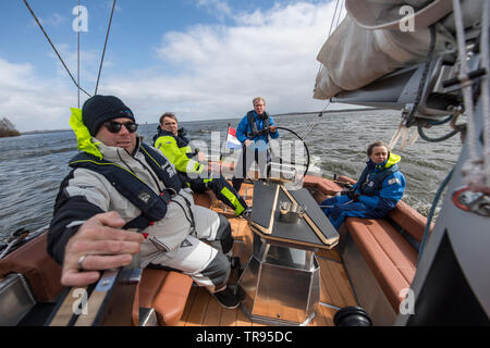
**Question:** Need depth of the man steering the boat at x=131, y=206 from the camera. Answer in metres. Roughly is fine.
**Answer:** 1.1

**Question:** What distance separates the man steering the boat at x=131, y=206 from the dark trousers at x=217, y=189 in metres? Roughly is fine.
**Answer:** 1.1

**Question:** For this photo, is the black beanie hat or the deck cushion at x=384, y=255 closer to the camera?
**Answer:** black beanie hat

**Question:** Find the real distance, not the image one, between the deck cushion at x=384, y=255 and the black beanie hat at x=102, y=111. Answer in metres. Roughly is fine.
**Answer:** 1.9

